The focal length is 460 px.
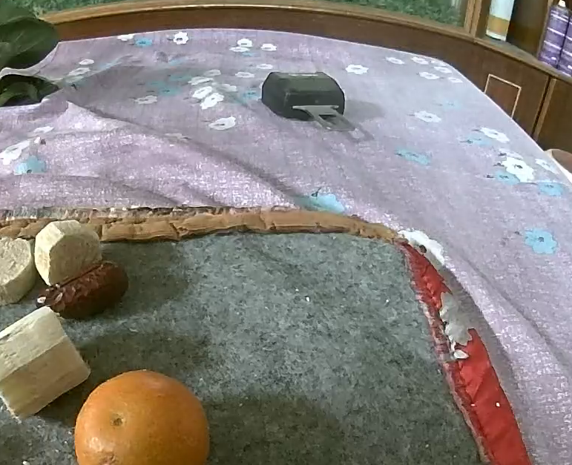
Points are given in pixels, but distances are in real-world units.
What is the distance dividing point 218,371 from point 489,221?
179mm

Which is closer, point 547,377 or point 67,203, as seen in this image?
point 547,377

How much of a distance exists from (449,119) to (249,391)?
1.023ft

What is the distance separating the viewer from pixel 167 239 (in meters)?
0.179

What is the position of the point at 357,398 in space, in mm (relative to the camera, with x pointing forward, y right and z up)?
(127, 22, -48)

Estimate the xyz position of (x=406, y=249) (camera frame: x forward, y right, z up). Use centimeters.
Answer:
(17.8, 4.8, -0.5)

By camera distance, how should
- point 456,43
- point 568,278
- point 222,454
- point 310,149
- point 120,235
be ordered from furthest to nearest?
point 456,43 > point 310,149 > point 568,278 > point 120,235 > point 222,454

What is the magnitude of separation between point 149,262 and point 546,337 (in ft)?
0.545

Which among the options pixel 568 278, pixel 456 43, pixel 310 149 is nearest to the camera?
pixel 568 278

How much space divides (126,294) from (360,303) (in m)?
0.083

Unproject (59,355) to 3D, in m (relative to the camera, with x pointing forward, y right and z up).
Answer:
(0.111, -0.062, -0.031)

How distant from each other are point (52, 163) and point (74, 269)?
117 mm

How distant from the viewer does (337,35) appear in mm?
1196

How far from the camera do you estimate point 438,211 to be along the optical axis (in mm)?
238

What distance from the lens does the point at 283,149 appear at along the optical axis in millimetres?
276

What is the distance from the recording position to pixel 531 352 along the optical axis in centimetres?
15.2

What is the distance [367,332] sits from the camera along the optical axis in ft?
0.479

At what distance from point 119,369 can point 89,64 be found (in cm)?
43.5

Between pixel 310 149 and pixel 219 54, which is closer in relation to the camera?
pixel 310 149

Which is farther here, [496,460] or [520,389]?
[520,389]

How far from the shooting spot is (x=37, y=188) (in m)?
0.205

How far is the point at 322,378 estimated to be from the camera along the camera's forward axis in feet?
0.433

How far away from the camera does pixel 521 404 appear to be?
0.136 meters
